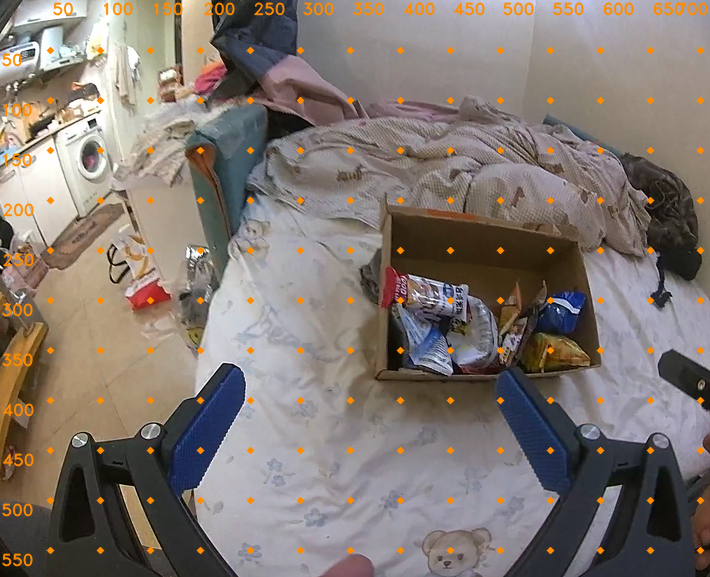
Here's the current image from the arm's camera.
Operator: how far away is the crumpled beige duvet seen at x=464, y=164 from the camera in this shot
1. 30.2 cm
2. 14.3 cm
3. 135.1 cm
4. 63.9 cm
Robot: 4.
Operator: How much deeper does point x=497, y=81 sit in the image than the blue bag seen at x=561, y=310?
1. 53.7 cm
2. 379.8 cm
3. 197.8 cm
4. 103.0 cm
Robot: 4.
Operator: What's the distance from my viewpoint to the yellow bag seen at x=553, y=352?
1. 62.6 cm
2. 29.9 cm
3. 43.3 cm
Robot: 2.
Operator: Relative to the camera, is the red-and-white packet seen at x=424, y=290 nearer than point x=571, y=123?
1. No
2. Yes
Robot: 2.
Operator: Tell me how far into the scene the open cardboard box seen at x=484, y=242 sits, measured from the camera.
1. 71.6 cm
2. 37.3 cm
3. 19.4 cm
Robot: 2.
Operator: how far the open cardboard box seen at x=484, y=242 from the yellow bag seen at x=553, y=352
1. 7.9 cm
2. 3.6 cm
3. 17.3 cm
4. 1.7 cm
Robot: 3.
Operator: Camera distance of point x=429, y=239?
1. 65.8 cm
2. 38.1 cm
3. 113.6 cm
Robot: 2.
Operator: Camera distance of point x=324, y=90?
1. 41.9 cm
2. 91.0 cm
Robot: 2.
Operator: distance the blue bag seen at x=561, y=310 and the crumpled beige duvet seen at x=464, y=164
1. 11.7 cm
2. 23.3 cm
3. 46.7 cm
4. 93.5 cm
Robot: 3.
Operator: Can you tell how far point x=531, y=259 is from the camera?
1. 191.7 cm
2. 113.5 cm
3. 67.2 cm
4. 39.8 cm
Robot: 4.
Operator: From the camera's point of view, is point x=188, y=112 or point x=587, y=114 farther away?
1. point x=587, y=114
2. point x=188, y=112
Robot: 1.
